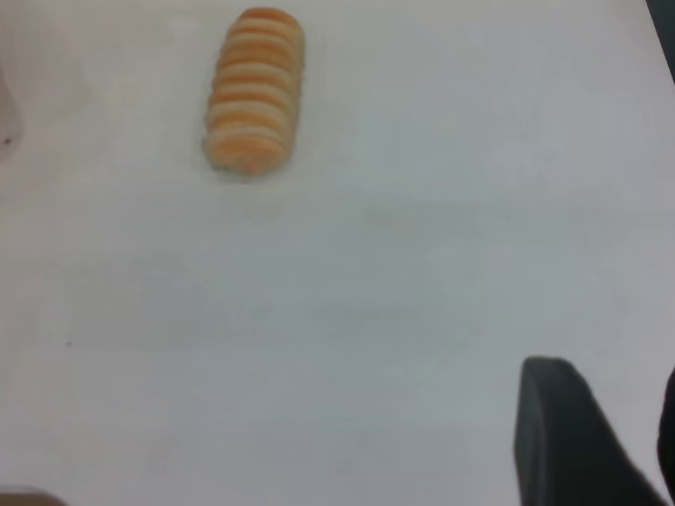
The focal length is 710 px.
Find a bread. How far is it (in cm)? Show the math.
Location: (255, 98)
Edges: (213, 84), (300, 97)
Size in the image = sqrt((300 - 213)^2 + (97 - 84)^2) = 88 px
Actual size ≈ 6.3 cm
Depth = focal length * actual size / size in the image = 710 * 6.3 / 88 = 50.8 cm
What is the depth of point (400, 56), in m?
0.579
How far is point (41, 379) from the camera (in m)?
0.430
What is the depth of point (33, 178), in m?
0.505
